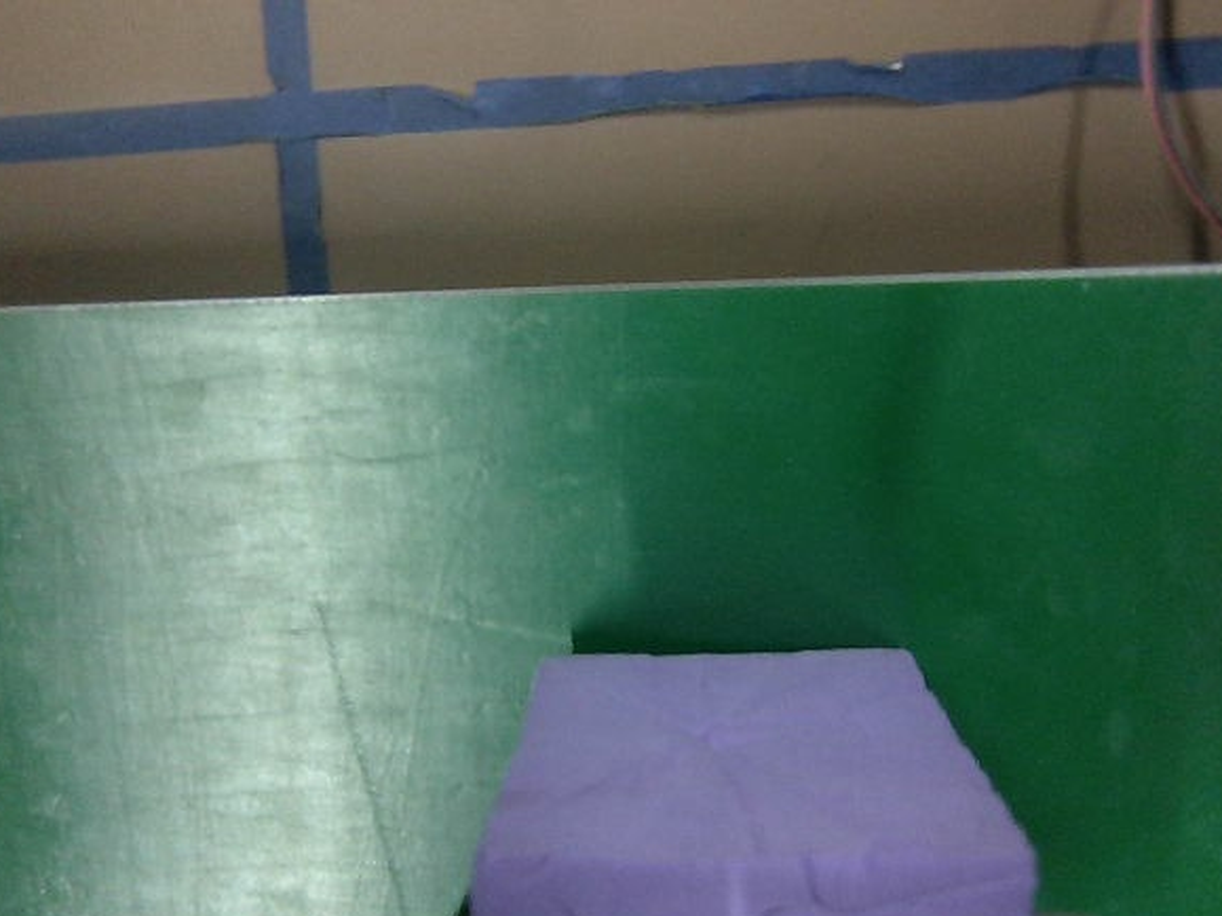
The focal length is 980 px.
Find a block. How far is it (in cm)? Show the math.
Location: (754, 845)
Edge pixels: (486, 831), (1022, 831)
Span in pixels = 1022 − 486 = 536 px
Real span ≈ 6.3 cm
Depth = focal length × real span / span in pixels = 980 × 6.3 / 536 = 11.5 cm
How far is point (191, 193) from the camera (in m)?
0.221
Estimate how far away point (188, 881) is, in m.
0.179
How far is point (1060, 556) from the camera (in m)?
0.154
